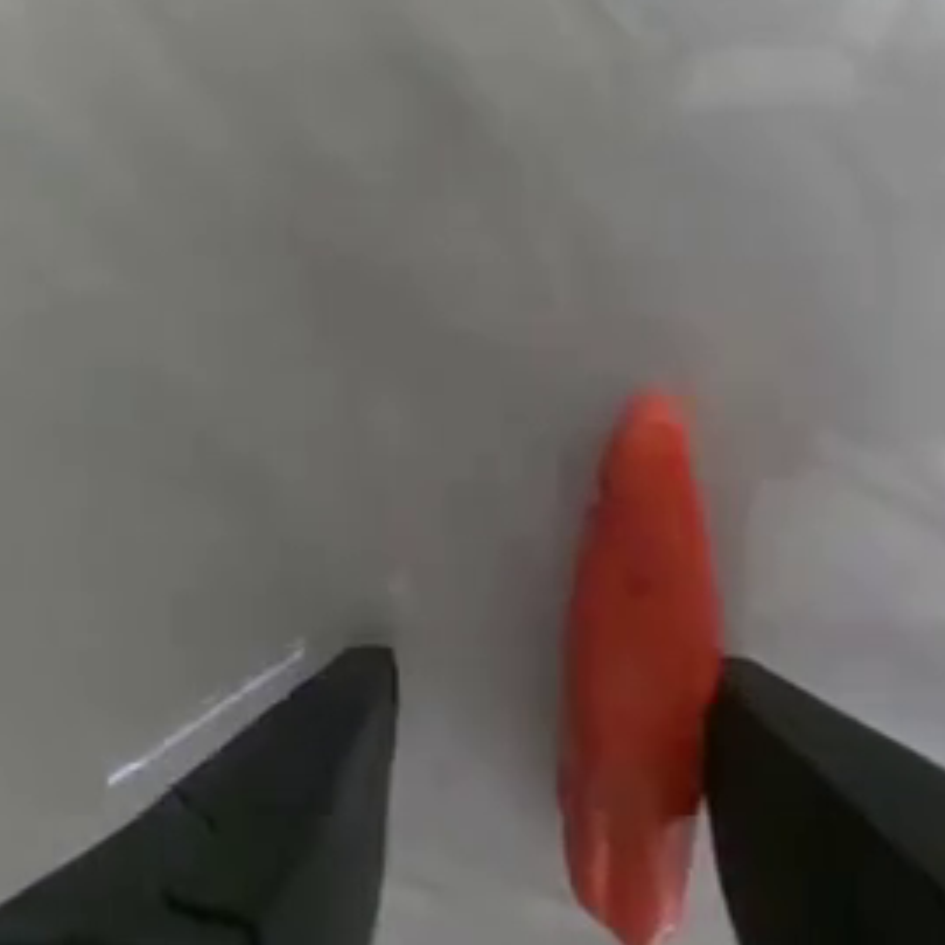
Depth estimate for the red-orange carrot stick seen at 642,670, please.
3.8 in
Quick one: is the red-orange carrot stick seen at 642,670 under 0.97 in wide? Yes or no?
yes
